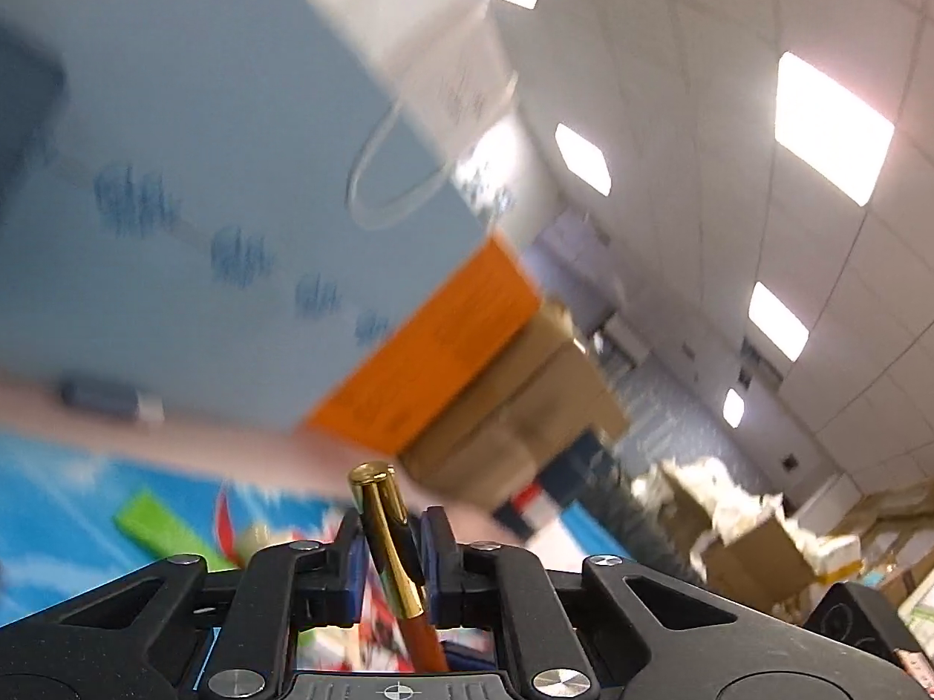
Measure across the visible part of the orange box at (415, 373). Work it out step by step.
True span ~ 28.0 cm
Edge pixels: (348, 440), (521, 270)
Span in pixels = sqrt((521 - 348)**2 + (440 - 270)**2) = 243 px
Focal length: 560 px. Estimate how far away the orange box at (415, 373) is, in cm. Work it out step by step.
Distance = focal length * true span / span in pixels = 560 * 28.0 / 243 = 64.5 cm
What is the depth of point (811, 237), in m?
2.369
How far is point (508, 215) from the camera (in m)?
5.728
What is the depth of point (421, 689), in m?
0.063
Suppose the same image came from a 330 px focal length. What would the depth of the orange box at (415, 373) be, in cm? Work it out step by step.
Distance = focal length * true span / span in pixels = 330 * 28.0 / 243 = 38.0 cm
